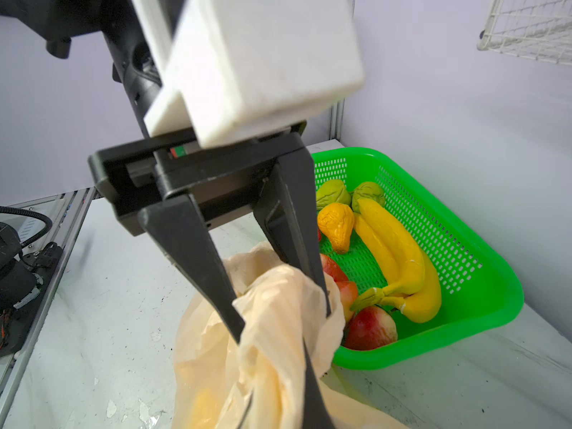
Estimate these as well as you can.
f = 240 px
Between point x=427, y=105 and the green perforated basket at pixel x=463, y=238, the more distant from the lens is point x=427, y=105.
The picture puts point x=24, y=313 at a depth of 15.1 inches.
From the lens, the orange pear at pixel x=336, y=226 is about 16.7 inches away.
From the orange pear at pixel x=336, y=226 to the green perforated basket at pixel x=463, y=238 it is 7.1 inches.
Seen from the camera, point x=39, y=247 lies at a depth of 19.1 inches.
